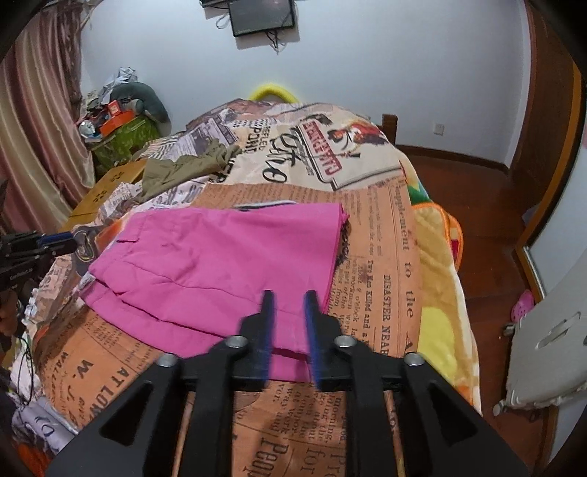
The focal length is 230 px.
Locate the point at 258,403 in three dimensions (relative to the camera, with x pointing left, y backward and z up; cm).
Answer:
(2.3, -14.9, -12.9)

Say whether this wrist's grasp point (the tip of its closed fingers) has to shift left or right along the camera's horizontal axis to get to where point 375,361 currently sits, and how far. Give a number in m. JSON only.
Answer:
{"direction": "right", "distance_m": 0.029}

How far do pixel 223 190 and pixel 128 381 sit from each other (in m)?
0.395

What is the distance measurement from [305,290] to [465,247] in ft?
3.623

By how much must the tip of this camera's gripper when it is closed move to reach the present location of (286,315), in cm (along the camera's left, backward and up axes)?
(0.1, -9.2, -3.6)

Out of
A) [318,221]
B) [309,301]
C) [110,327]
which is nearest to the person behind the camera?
[309,301]

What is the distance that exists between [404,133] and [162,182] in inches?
64.20

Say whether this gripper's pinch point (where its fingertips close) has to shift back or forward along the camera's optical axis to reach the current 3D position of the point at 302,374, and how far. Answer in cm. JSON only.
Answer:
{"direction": "forward", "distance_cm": 4.4}

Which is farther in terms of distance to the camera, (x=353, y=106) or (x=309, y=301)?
(x=353, y=106)

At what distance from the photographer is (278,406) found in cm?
15.0

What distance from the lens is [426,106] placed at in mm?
1172

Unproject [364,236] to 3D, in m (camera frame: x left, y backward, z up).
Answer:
(-0.116, -0.322, 0.011)

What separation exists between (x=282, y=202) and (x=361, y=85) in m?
1.354

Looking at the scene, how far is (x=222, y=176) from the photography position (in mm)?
478

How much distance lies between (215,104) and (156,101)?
48.4 centimetres

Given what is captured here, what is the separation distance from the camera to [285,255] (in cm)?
27.3

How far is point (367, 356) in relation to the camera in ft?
0.225

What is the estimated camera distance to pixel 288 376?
0.172 metres

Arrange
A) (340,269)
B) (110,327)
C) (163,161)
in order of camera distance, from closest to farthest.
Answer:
(110,327), (340,269), (163,161)

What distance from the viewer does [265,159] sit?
0.482m

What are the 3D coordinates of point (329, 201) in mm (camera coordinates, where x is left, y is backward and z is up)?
(-77, -394, 75)

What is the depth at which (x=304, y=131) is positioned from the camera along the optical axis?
0.570m

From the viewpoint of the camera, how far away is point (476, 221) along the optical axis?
98.4cm

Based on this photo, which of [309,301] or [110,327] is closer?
[309,301]

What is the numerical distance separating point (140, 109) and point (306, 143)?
1538 mm

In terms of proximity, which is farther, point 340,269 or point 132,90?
point 132,90

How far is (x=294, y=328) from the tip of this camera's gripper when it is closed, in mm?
94
